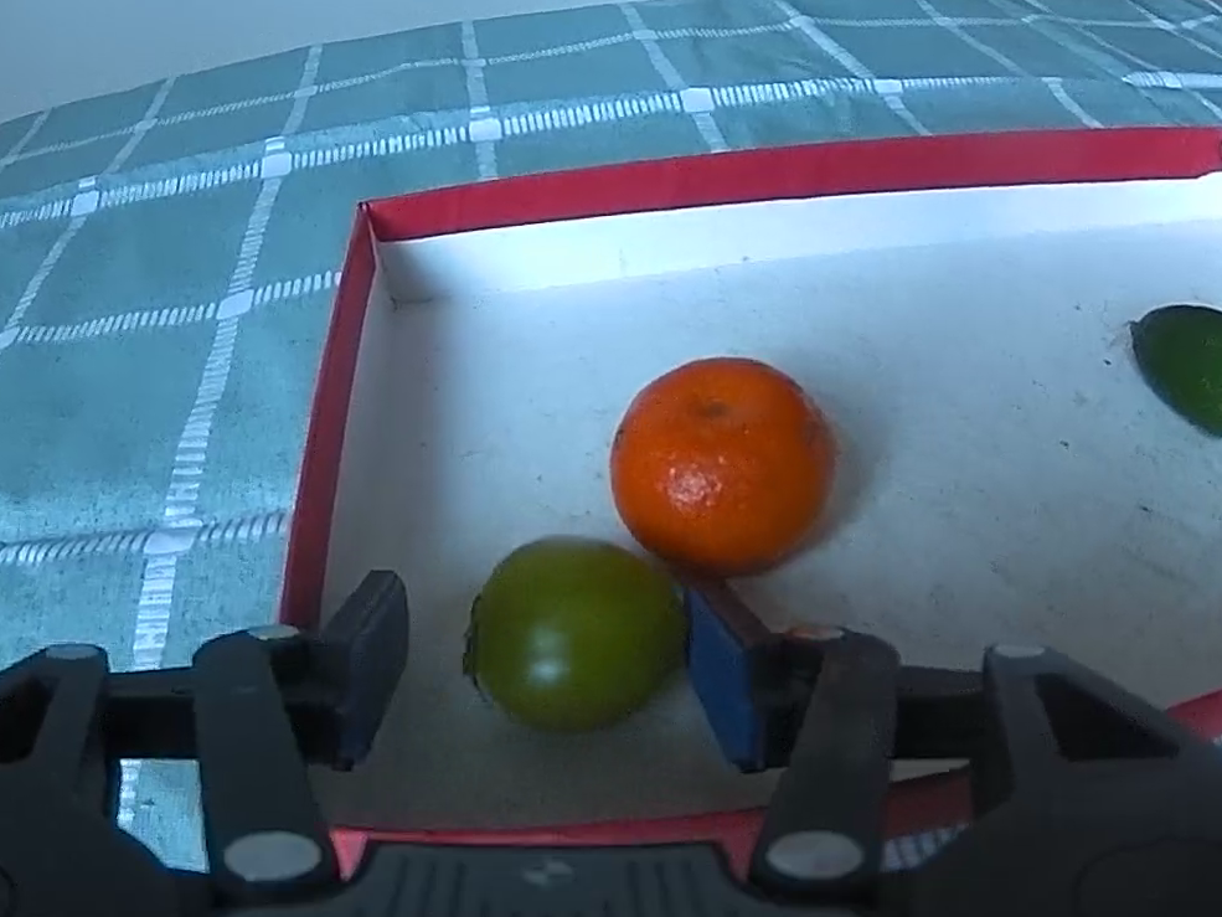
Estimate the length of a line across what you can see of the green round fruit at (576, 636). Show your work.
True span ≈ 3.3 cm
Endpoints: (566, 733), (587, 539)
Span in the image = sqrt((587 - 566)^2 + (733 - 539)^2) = 195 px
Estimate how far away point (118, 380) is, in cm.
26.6
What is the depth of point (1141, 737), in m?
0.070
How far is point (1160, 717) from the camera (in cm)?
7.2
